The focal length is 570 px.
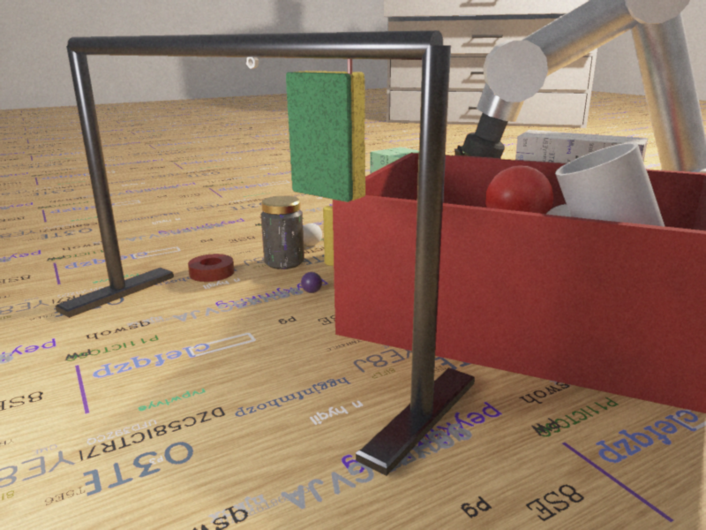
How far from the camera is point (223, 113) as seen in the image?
8.875ft

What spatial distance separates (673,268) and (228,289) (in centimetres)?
54.6

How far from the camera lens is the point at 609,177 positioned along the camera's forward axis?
0.53m

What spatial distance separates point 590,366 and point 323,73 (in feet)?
1.22

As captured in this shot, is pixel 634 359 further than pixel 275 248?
No

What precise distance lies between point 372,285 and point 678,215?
397 mm

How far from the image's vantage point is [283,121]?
2.42m

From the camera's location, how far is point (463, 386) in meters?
0.55

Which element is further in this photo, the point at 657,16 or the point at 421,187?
the point at 657,16

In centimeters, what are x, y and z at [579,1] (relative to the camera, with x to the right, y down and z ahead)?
(75.2, -87.6, 189.6)

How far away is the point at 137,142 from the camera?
1.95 meters

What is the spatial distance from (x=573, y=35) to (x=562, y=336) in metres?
0.49

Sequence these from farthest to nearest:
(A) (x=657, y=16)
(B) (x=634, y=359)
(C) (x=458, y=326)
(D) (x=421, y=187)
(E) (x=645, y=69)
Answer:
(E) (x=645, y=69), (A) (x=657, y=16), (C) (x=458, y=326), (B) (x=634, y=359), (D) (x=421, y=187)

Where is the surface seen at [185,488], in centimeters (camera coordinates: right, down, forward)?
(-13.0, 17.4, 44.3)

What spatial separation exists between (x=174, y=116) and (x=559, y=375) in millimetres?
2432

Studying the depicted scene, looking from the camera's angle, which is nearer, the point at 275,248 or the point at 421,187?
the point at 421,187

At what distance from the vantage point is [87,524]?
0.41m

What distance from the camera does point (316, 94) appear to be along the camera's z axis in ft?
1.54

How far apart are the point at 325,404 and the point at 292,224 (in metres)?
0.36

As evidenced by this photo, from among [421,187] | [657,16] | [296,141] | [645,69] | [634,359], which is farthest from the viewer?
[645,69]

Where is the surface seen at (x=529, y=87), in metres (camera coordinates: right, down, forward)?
(0.259, -0.260, 0.835)

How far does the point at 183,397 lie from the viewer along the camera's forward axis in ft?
1.83

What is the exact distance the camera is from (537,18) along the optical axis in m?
2.02
